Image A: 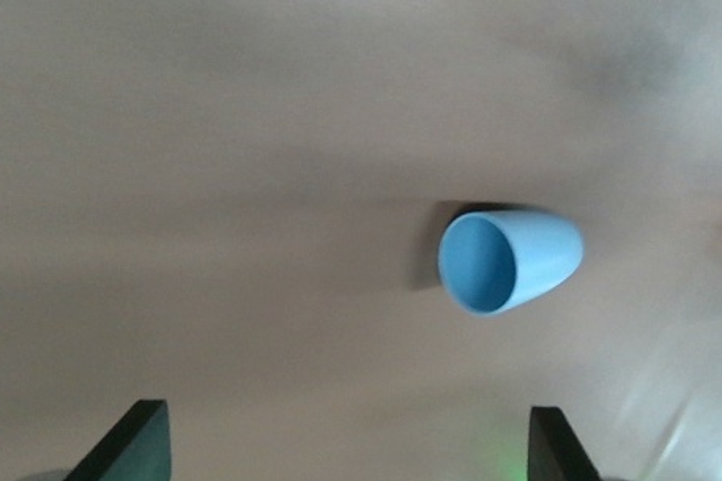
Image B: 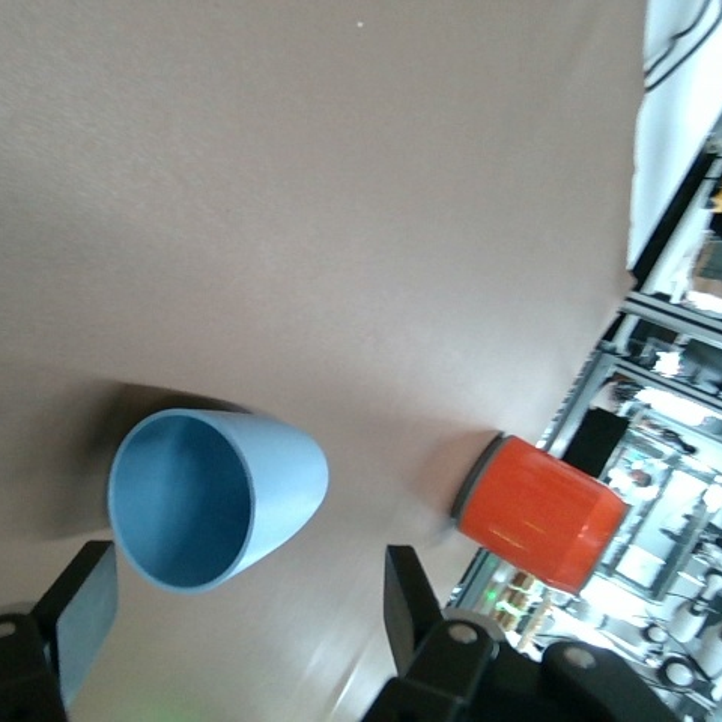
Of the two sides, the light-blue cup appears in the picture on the left.
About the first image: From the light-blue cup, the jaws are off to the left as seen in the photo.
